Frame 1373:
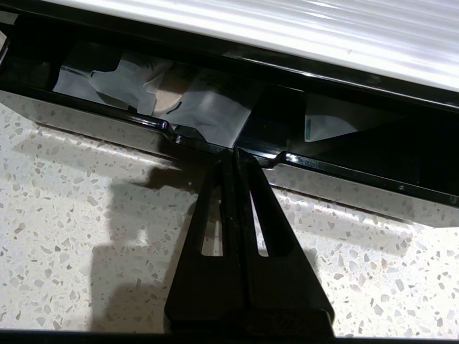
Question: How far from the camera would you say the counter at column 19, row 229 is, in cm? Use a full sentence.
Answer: The scene depth at the counter at column 19, row 229 is 15.5cm.

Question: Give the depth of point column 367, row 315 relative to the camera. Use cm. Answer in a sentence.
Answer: The camera's distance to point column 367, row 315 comes out to 15.4cm.

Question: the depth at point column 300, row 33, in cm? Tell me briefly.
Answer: Point column 300, row 33 appears at a camera distance of 11.5cm.

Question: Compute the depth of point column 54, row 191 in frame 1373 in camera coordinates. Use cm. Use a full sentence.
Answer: Looking through the camera, point column 54, row 191 in frame 1373 is about 16.0cm away.

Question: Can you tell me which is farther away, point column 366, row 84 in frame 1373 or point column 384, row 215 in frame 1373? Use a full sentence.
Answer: Looking at point column 366, row 84 in frame 1373 and point column 384, row 215 in frame 1373, the one further back is point column 384, row 215 in frame 1373.

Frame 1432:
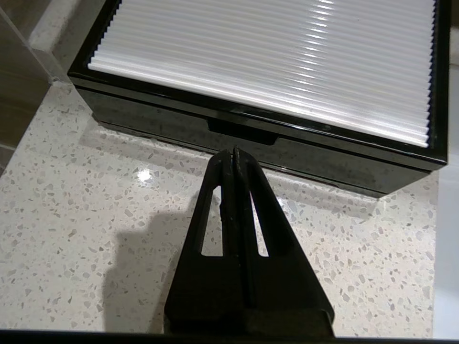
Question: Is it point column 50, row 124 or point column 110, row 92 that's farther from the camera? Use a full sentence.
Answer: From the camera's viewpoint, the farther of point column 50, row 124 and point column 110, row 92 is point column 50, row 124.

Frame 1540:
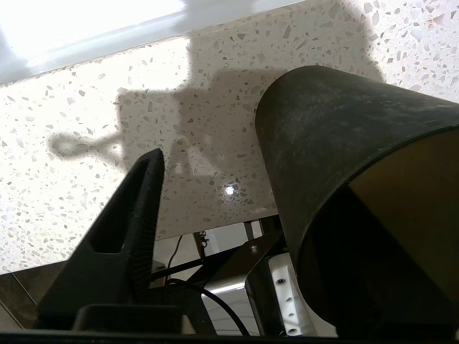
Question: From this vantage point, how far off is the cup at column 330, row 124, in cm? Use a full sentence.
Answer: The scene depth at the cup at column 330, row 124 is 10.6cm.

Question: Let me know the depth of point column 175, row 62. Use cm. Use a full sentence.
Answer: Seen from the camera, point column 175, row 62 lies at a depth of 17.3cm.

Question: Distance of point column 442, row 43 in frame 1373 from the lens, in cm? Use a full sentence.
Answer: The range from the camera to point column 442, row 43 in frame 1373 is 11.7cm.

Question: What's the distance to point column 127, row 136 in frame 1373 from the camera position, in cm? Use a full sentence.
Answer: Relative to the camera, point column 127, row 136 in frame 1373 sits at a depth of 14.0cm.

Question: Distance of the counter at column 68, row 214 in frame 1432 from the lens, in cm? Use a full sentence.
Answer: Measured from the camera, the counter at column 68, row 214 in frame 1432 is 21.1cm away.

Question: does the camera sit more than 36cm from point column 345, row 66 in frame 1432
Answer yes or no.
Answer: No.

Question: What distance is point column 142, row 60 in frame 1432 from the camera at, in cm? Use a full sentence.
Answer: Seen from the camera, point column 142, row 60 in frame 1432 lies at a depth of 18.1cm.

